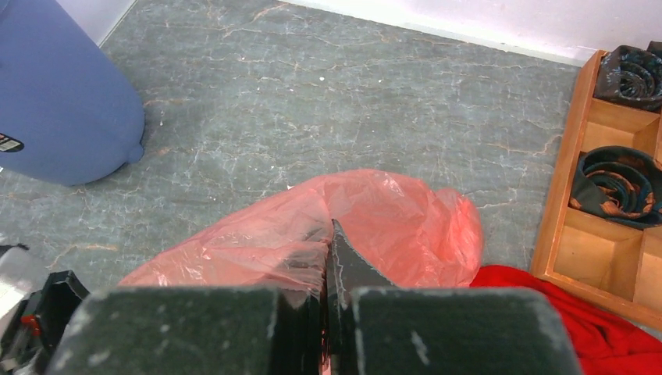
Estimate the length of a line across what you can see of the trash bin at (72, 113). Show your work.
True span ≈ 23.5 cm
Edge pixels: (72, 19), (72, 184)
Span in pixels = 184 − 19 = 165 px
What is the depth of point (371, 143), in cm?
51.7
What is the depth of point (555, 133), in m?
0.489
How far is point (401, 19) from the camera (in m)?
0.598
